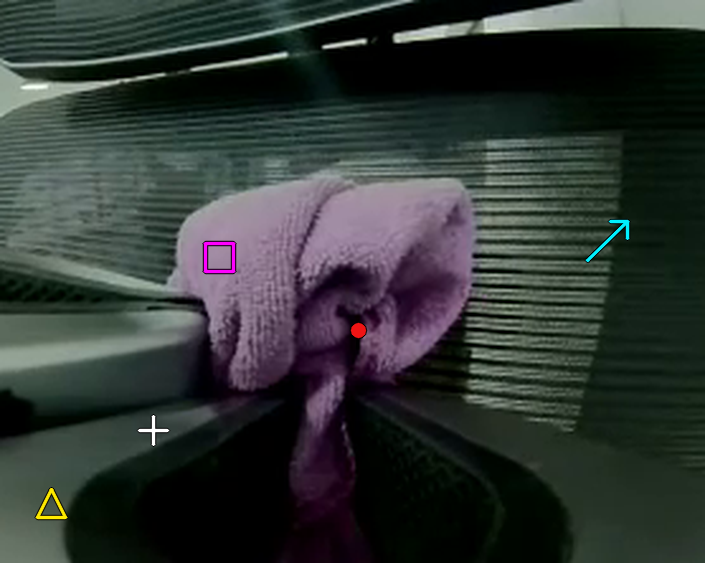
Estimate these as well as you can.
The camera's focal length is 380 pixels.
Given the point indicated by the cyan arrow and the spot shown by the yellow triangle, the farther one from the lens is the point indicated by the cyan arrow.
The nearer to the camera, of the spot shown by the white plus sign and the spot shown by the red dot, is the spot shown by the white plus sign.
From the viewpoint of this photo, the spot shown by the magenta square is 9.8 cm away.
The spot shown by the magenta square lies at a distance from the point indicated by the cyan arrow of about 14.3 cm.
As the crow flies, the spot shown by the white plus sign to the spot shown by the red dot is 5.5 cm.
